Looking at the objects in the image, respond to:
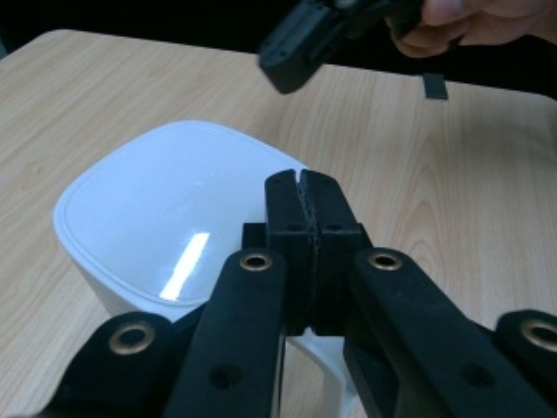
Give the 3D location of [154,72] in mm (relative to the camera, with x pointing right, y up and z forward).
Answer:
(-135, 148, 403)

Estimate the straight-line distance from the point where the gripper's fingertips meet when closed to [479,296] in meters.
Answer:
0.17

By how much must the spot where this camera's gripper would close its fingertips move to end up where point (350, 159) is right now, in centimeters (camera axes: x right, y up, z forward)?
(5.1, 4.7, 19.6)

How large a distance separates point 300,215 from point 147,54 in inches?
16.25

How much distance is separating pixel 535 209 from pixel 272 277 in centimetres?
27.2

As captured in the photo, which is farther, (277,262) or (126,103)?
(126,103)

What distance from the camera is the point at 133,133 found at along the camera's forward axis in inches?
13.09

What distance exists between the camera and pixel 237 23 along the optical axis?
27.60 inches

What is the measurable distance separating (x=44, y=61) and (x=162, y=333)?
476 millimetres

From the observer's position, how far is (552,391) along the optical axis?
52 millimetres

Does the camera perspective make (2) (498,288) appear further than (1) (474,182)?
No

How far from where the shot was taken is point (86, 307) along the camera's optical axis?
220mm

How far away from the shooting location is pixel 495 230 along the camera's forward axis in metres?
0.26

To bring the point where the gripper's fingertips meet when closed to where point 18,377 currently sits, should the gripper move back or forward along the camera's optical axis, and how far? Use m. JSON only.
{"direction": "forward", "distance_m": 0.080}

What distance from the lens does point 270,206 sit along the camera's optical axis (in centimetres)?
9.7

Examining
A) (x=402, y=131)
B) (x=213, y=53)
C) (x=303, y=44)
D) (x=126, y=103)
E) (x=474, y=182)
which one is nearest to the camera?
(x=303, y=44)

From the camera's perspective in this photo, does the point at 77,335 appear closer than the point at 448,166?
Yes

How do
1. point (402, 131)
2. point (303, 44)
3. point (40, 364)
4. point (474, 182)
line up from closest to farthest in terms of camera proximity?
point (303, 44), point (40, 364), point (474, 182), point (402, 131)

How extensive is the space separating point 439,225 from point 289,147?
133mm

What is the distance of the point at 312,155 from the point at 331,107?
0.245ft

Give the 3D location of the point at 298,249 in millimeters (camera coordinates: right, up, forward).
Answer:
(4, -9, 86)

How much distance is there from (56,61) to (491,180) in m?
0.46

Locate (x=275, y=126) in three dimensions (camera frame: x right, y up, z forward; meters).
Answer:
(-0.003, 0.075, 0.340)

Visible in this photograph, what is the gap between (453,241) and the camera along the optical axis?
0.25 m

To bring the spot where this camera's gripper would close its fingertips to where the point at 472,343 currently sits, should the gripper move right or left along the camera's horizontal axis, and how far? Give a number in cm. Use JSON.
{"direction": "right", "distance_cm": 2.1}

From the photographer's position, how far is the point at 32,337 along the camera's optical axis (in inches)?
8.15

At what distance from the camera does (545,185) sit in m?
0.29
